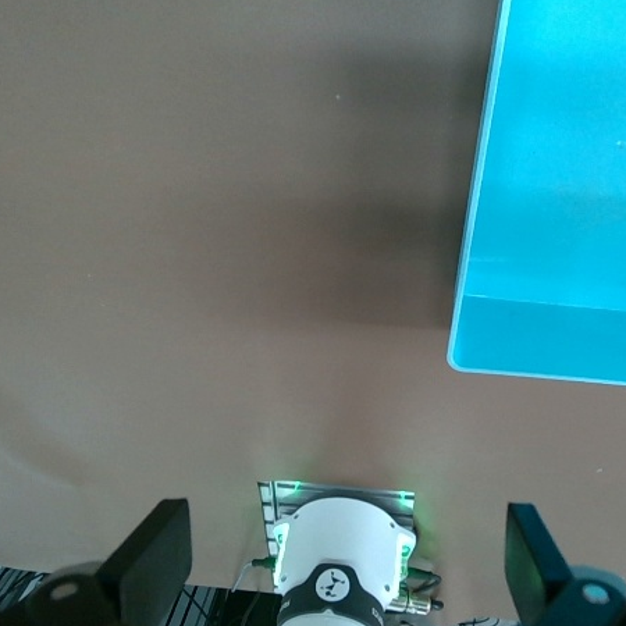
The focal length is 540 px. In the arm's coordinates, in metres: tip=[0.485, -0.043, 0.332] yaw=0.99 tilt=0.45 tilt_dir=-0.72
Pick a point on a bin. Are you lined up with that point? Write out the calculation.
Bin: pixel (596, 356)
Where the gripper would land: (398, 177)
Offset right in the picture ≈ 0.167 m
Offset up in the picture ≈ -0.125 m
Picture right, in the arm's axes = (cos(yaw), sin(yaw)) = (cos(0.99), sin(0.99)) = (0.549, 0.836)
Picture up, in the arm's axes = (-sin(yaw), cos(yaw)) = (-0.836, 0.549)
Move = offset right × picture right + offset up × picture up = 0.167 × (0.549, 0.836) + (-0.125) × (-0.836, 0.549) = (0.196, 0.071) m
New position = tip + move = (0.485, -0.043) + (0.196, 0.071) = (0.681, 0.028) m
Length of the move = √(0.196² + 0.071²) = 0.208 m
Lined up (within 0.02 m)? 0.208 ≥ 0.02, so no
